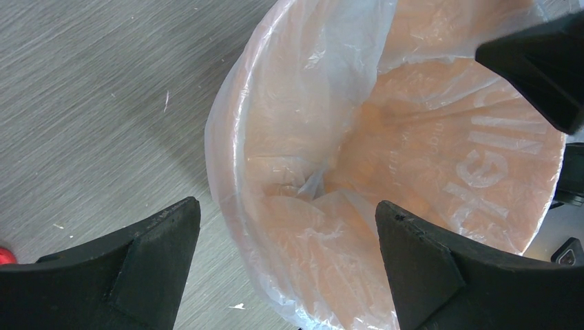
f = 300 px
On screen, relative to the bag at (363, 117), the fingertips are lower.
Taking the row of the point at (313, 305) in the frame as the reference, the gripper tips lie above it.
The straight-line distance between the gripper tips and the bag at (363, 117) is 25.7 cm.
